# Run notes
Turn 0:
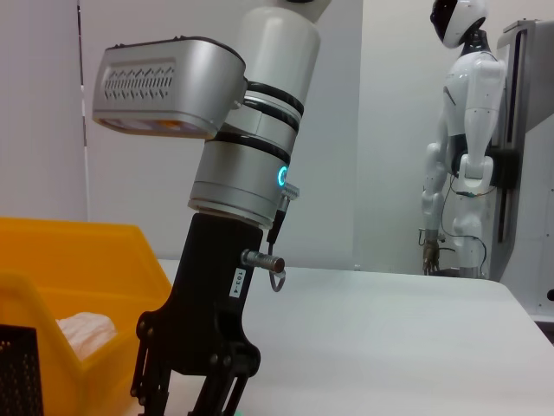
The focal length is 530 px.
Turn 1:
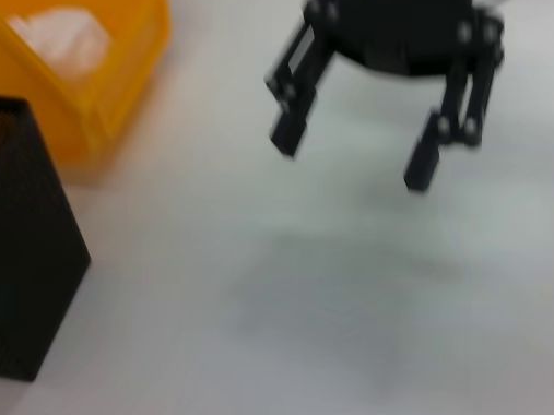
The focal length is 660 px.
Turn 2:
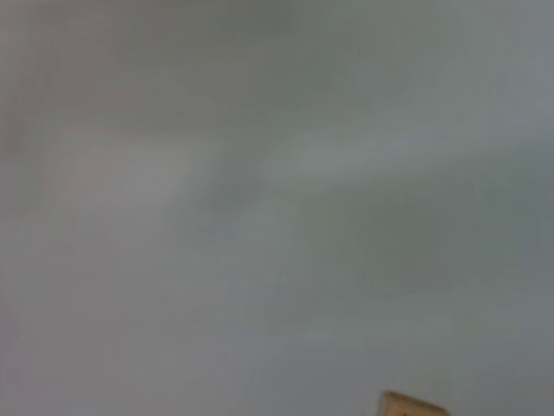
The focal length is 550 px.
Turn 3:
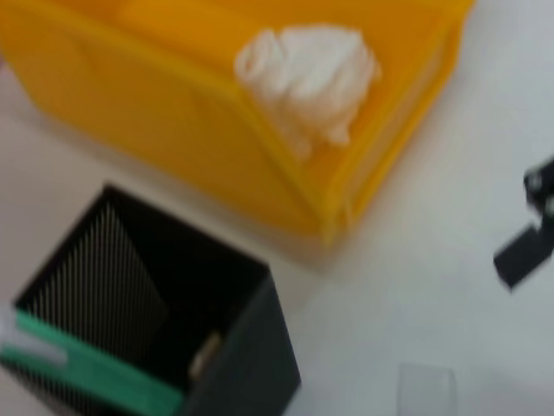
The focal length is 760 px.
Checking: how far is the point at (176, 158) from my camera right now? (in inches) 14.7 inches
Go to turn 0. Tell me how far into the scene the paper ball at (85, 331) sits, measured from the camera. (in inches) 15.8 inches
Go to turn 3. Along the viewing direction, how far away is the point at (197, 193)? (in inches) 15.7 inches
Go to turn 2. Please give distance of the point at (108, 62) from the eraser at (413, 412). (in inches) 6.4 inches
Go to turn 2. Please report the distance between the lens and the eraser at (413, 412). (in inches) 7.5 inches
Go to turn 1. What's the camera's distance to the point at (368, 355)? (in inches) 12.2 inches
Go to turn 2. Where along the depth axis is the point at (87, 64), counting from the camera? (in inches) 7.9 inches
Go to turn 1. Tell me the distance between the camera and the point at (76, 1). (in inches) 17.1 inches
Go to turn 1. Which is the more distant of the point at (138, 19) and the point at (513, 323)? The point at (138, 19)
